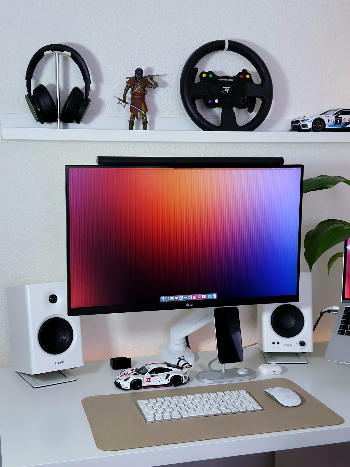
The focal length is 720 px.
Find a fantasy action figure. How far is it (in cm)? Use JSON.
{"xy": [138, 95], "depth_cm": 190.7}
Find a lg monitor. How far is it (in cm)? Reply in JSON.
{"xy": [181, 234], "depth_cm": 176.9}
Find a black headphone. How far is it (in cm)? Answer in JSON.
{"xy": [43, 96], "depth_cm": 182.7}
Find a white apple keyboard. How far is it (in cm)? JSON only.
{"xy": [197, 405], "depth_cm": 160.5}
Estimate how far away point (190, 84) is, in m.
1.950
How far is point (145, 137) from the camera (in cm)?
192.3
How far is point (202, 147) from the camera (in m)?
2.011
